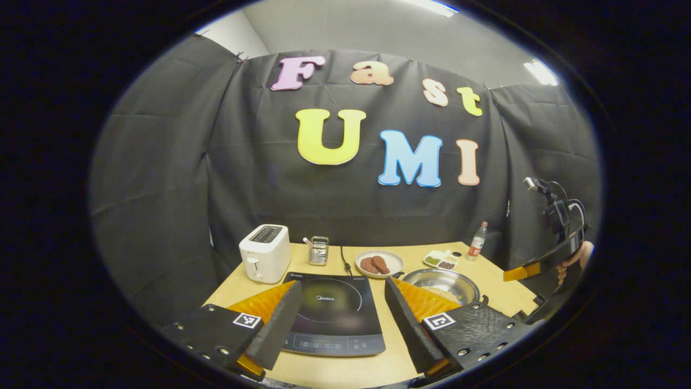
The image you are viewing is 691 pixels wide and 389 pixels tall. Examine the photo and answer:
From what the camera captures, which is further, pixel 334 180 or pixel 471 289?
pixel 334 180

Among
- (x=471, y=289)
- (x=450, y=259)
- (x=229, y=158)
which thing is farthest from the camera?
(x=229, y=158)

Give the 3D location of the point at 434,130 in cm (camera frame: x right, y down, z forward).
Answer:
(52.9, -45.6, 84.0)

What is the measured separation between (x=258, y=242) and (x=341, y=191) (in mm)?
498

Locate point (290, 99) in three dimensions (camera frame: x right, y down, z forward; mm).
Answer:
(-301, -621, 771)

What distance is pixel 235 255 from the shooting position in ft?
2.969

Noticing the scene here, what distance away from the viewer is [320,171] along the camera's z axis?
2.794ft

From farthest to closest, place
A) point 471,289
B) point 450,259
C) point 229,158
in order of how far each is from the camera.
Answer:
point 229,158 > point 450,259 > point 471,289

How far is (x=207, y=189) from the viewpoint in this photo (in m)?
0.767

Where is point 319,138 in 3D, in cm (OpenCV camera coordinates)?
(-12.6, -34.9, 81.6)

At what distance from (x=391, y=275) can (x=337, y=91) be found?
1.056m

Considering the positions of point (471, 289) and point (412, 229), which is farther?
point (412, 229)

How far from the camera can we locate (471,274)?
22.39 inches

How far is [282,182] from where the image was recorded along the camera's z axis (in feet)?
2.789

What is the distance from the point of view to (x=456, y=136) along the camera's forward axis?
0.851 m

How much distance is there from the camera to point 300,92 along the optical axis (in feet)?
2.511

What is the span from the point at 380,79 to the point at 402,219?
3.134 ft

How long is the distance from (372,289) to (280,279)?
0.339 metres

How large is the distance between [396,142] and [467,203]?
0.663m

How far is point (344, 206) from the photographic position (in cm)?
89.1

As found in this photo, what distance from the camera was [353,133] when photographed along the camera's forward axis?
0.819 metres

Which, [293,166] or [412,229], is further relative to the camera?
[412,229]

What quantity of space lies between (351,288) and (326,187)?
55.6cm
